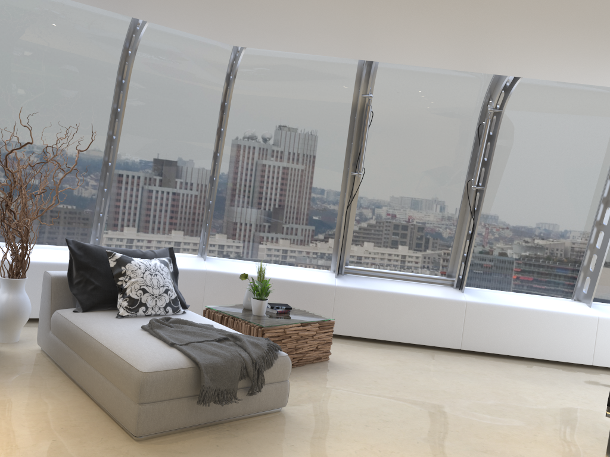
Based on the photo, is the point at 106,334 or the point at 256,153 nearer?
the point at 106,334

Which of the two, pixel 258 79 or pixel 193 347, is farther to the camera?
pixel 258 79

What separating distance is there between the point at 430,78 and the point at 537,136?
56.7 inches

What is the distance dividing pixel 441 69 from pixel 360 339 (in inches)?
127

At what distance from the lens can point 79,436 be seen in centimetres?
307

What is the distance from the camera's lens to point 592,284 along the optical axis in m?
6.35

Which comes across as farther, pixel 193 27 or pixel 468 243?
pixel 468 243

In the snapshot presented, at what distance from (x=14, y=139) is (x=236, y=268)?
272 centimetres

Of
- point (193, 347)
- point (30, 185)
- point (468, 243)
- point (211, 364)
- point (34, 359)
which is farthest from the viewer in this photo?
point (468, 243)

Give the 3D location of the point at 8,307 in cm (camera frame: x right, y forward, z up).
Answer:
(-256, 456, -69)

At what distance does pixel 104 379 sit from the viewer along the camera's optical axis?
11.3 feet

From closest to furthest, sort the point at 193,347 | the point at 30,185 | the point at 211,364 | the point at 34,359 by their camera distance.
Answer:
1. the point at 211,364
2. the point at 193,347
3. the point at 34,359
4. the point at 30,185

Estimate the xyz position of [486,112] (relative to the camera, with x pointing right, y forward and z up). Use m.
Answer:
(2.05, 5.94, 1.30)

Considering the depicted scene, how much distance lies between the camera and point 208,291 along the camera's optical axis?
20.5 ft

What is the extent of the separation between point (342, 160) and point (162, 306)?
2914 millimetres

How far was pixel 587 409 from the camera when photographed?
184 inches

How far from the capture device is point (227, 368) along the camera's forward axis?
336 centimetres

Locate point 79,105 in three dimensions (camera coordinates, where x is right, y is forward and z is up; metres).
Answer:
(-2.33, 5.46, 1.28)

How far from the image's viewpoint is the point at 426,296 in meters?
6.20

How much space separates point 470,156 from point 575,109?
1226 millimetres

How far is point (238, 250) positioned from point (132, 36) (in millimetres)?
2769

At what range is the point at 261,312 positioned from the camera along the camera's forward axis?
5.00 m

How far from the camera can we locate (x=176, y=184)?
626cm
